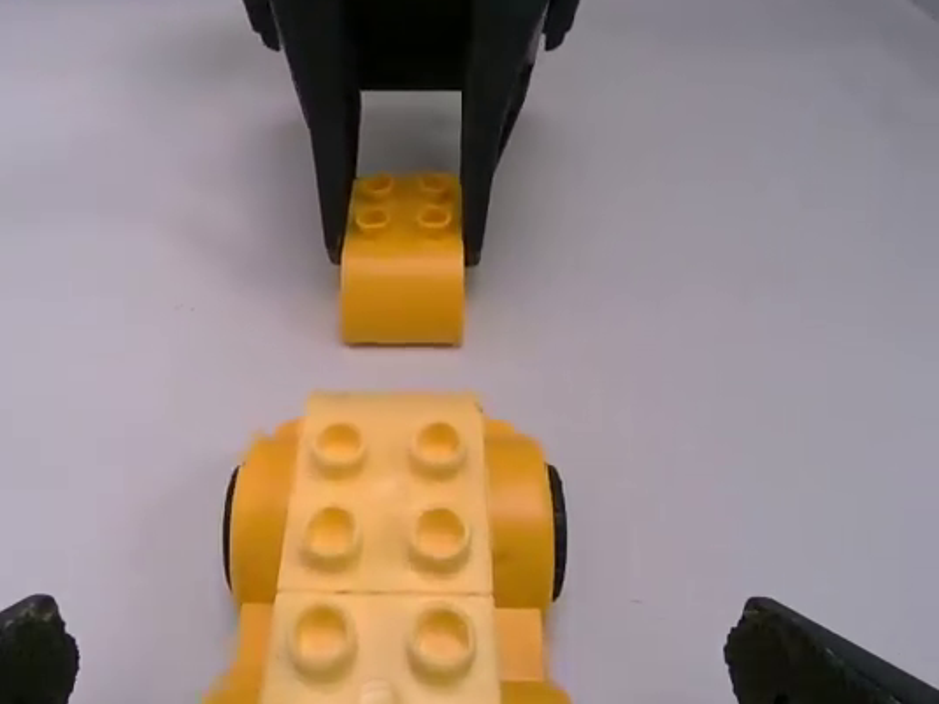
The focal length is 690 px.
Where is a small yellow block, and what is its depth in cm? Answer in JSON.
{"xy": [402, 248], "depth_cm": 17.6}
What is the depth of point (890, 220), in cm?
21.9
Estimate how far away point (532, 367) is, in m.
0.18
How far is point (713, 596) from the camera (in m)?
0.14
